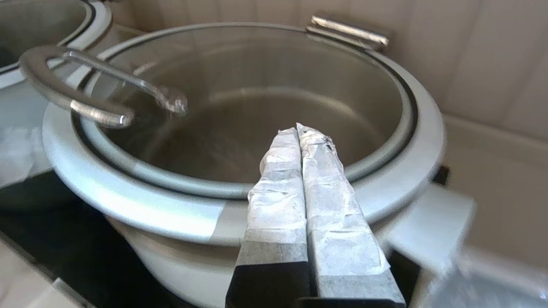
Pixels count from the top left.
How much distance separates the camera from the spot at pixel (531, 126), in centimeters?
38.9
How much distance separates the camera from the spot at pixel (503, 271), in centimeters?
21.1
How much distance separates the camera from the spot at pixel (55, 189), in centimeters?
41.6
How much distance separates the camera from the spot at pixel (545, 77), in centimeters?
35.2
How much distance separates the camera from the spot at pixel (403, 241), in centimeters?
23.9
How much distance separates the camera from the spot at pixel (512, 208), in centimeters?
35.4
